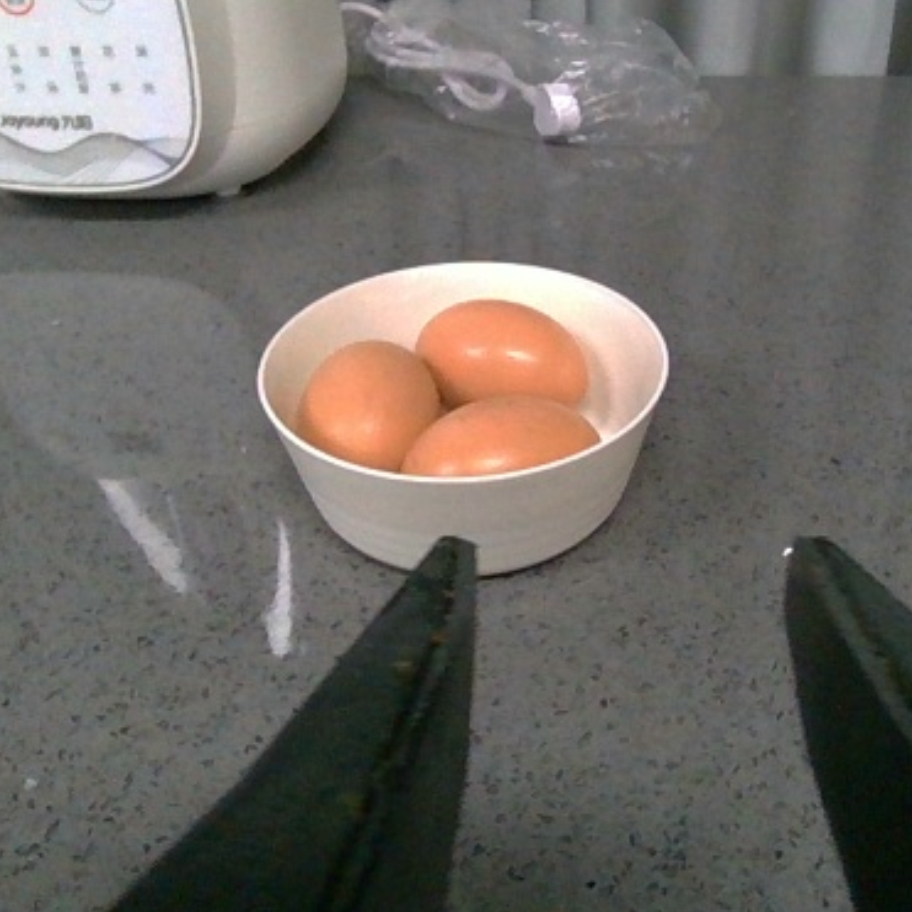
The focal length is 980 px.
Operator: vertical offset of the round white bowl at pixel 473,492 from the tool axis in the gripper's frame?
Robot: 8.3 centimetres down
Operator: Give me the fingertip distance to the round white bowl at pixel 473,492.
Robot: approx. 14.4 centimetres
